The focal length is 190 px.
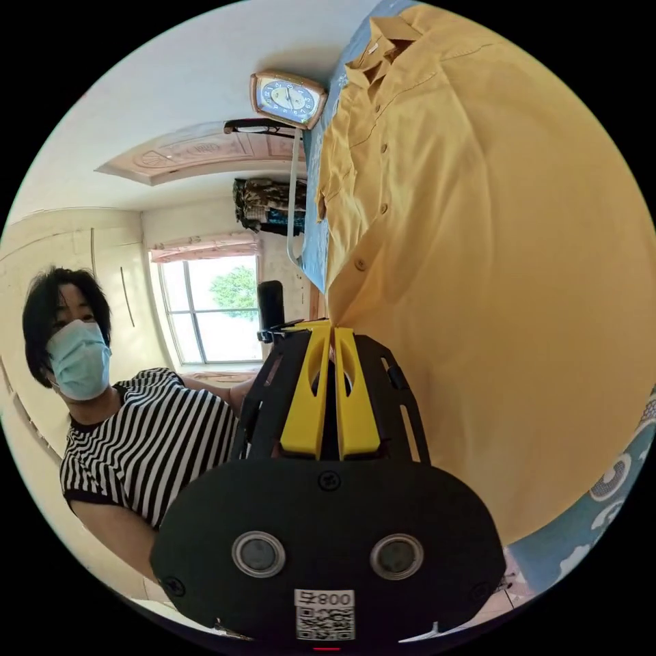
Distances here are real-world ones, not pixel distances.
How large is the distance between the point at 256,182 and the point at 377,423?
2.951 m

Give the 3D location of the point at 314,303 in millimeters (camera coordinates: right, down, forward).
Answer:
(-307, -657, 3985)

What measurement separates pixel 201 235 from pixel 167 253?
0.729 m

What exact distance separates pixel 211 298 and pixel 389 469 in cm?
425.3

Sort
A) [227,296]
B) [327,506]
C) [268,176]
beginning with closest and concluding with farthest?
[327,506] < [268,176] < [227,296]

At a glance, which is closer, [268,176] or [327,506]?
[327,506]

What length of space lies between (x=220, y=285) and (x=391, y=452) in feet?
13.491

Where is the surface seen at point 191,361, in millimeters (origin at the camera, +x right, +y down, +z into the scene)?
(-3331, 648, 3914)

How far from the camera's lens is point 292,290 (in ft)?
12.476

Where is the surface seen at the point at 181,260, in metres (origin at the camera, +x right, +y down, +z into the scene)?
(-2.711, -1.359, 2.739)

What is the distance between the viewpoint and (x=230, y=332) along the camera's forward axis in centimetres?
391.2

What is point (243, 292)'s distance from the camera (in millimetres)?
3600

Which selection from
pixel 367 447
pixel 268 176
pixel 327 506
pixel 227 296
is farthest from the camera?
pixel 227 296

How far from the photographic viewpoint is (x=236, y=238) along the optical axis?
2.958m

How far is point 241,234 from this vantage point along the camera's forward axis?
297.0 cm

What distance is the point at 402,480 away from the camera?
0.044 meters

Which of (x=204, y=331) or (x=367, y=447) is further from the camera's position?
(x=204, y=331)

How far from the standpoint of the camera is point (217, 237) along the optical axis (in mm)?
2850

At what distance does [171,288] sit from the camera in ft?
10.069

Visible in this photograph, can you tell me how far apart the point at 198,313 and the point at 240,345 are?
1194mm

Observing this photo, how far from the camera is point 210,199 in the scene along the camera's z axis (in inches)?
99.48

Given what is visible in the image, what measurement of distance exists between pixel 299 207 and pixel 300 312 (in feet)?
7.334

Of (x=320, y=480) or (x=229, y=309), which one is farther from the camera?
(x=229, y=309)
